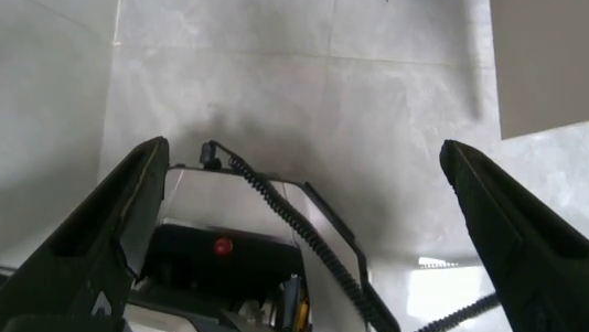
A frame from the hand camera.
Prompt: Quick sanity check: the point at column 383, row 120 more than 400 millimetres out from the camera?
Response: Yes.

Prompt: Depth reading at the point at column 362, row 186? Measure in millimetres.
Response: 786 millimetres.

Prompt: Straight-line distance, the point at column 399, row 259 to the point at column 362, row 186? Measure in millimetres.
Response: 170 millimetres.

